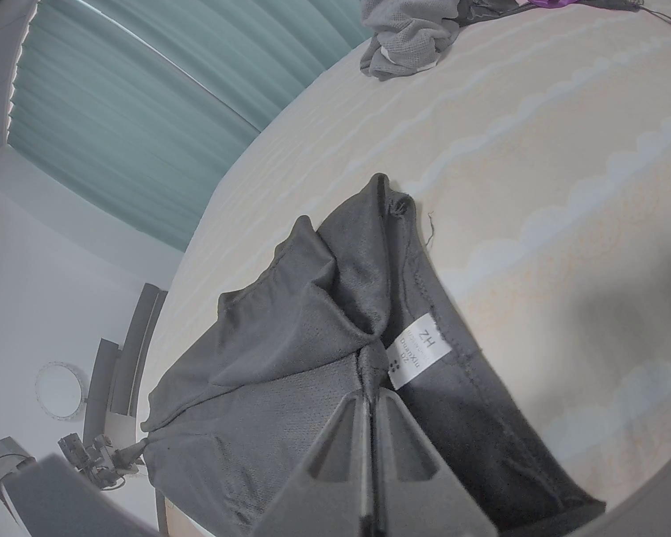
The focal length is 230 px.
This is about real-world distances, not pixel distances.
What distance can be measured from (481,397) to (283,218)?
0.821ft

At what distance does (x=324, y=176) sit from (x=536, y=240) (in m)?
0.21

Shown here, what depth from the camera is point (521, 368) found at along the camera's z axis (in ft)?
0.20

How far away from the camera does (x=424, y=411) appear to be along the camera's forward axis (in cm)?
7.5

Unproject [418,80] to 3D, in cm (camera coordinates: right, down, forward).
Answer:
(8.8, -21.7, 20.8)

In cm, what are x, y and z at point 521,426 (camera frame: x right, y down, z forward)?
(6.0, 5.2, 5.0)

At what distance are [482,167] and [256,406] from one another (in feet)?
0.66

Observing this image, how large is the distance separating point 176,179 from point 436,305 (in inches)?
89.53

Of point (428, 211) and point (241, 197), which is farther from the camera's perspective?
point (241, 197)

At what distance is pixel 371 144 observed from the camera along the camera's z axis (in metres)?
0.20

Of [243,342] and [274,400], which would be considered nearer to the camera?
[274,400]

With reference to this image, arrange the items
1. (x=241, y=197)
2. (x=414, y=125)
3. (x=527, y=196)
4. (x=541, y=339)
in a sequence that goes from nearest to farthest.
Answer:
(x=541, y=339), (x=527, y=196), (x=414, y=125), (x=241, y=197)

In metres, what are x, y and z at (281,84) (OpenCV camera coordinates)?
(-0.366, -1.127, 1.189)

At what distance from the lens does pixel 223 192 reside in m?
0.84

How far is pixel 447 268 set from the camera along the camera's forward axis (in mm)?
99

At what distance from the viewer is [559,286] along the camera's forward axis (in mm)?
61

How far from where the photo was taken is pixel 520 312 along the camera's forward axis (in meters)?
0.07

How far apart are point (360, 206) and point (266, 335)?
0.361 ft

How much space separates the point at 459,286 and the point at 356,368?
0.188 feet

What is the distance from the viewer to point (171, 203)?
1.90 m

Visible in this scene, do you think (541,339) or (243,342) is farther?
(243,342)

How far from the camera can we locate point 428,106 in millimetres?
170

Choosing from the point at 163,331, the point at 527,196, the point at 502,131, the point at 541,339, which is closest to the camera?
the point at 541,339
